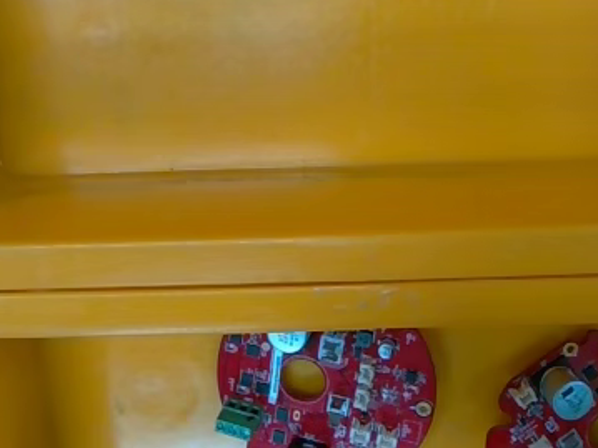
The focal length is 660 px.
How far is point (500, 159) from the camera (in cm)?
25.2
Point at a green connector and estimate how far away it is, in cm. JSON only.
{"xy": [240, 420], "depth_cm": 26.4}
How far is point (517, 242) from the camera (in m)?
0.19
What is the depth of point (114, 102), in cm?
25.0
